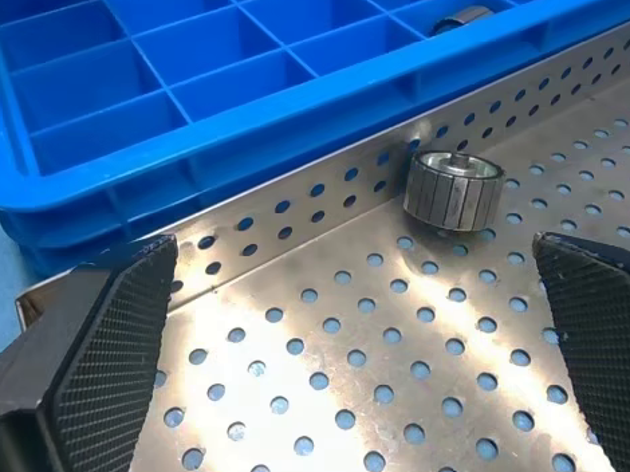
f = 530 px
* **gripper opening for the roller:** 4 centimetres
* **depth at the roller:** 20 centimetres
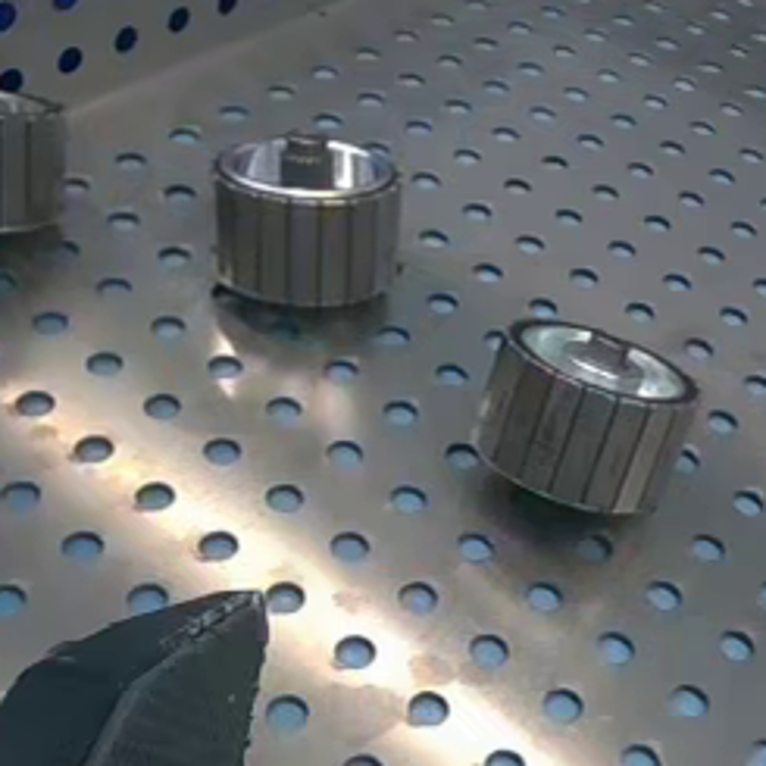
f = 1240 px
* **gripper opening for the metal rollers:** 4 centimetres
* **depth at the metal rollers:** 22 centimetres
